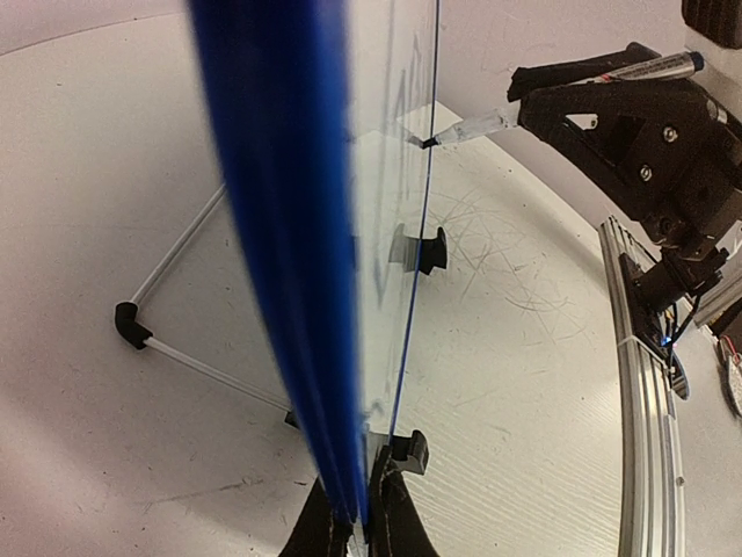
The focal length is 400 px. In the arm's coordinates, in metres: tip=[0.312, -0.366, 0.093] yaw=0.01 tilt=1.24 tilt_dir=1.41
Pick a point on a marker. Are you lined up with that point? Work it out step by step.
Marker: pixel (676, 66)
Spot straight below the gripper: (273, 511)
Gap right in the image ≈ 0.082 m
Gap up in the image ≈ 0.109 m
Image right, in the arm's axes = (cos(yaw), sin(yaw)) = (cos(0.01), sin(0.01)) = (1.000, 0.010)
Image up, in the arm's axes = (-sin(yaw), cos(yaw)) = (-0.010, 1.000)
Move = gap right × image right + gap up × image up = 0.082 × (1.000, 0.010) + 0.109 × (-0.010, 1.000) = (0.081, 0.110) m
Target = tip + move = (0.312, -0.366) + (0.081, 0.110) = (0.393, -0.256) m
Length of the move = √(0.081² + 0.110²) = 0.137 m
Lined up (within 0.02 m)? 0.137 ≥ 0.02, so no
